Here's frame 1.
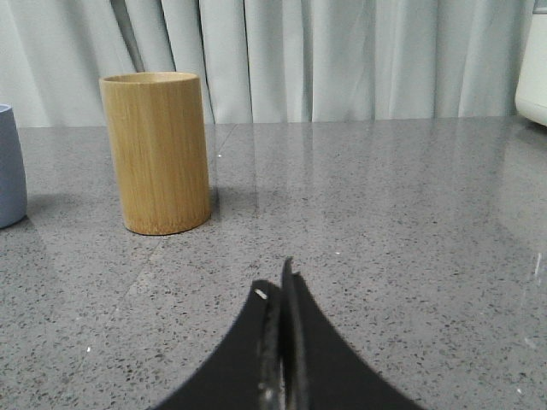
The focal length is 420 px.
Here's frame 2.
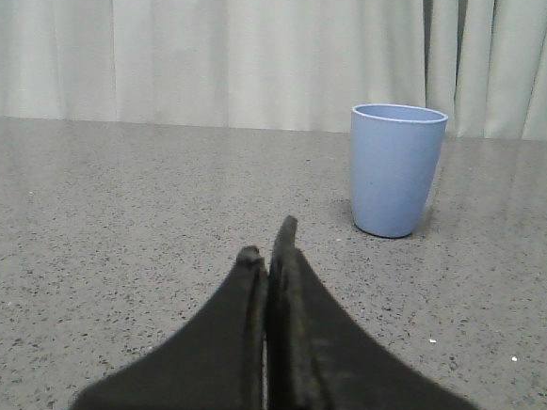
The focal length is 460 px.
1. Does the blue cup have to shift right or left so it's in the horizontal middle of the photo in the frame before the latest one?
Right.
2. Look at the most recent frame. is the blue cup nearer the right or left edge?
Right.
